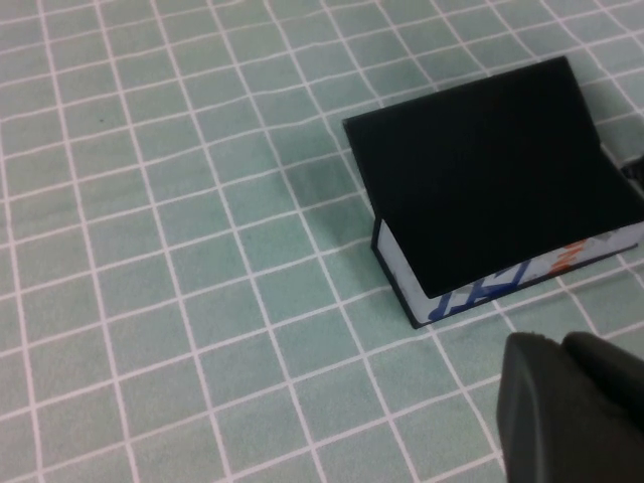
Query: What's the distance to the surface at <252, 172> from the camera position? A rough figure will do. Say it as you would aloud.
Result: forty-five centimetres
Query: In this picture, how far from the camera is the case near <493, 171>? A rough figure will do. Say it as you would aloud.
Result: thirty-nine centimetres
Query: What's the distance to the surface at <209, 434> from the camera position? A rough figure will do. Say it as you would aloud.
Result: thirty-four centimetres
Query: is the surface at <431, 300> nearer to camera compared to the surface at <497, 30>
True or false?
Result: true
